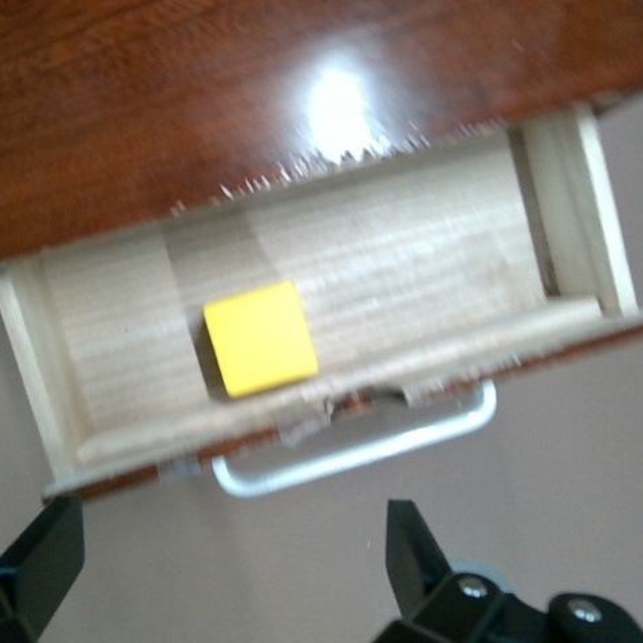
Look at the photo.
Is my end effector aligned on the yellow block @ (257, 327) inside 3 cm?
No.

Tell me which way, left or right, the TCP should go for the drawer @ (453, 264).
I'd say right.

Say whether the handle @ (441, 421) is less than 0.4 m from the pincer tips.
Yes.

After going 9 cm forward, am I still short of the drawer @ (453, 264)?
Yes.

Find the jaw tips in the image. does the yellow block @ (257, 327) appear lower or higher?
In the image, the yellow block @ (257, 327) appears higher than the jaw tips.

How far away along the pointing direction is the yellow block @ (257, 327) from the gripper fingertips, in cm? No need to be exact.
11 cm more.

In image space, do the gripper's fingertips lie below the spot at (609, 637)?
No.

